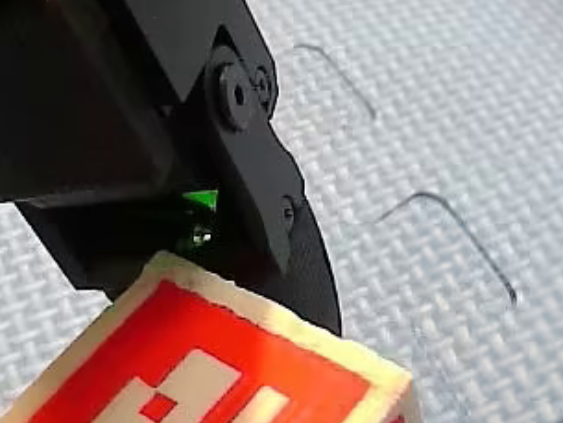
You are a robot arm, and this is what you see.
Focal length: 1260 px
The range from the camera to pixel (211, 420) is 11 cm.
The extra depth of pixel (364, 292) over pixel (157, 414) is 10 cm.
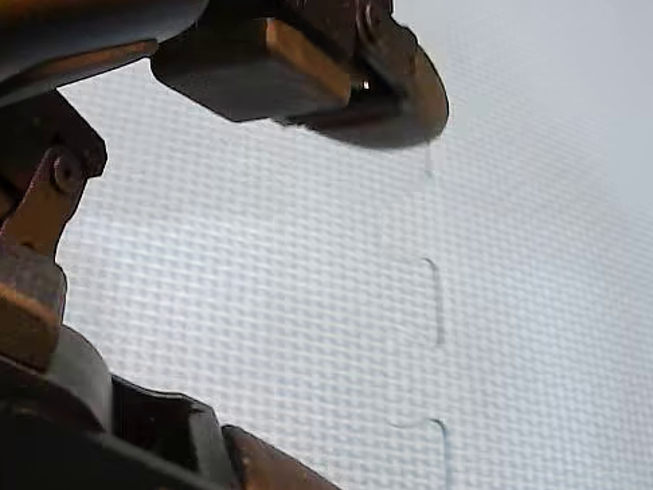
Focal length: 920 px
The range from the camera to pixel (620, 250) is 35 cm.
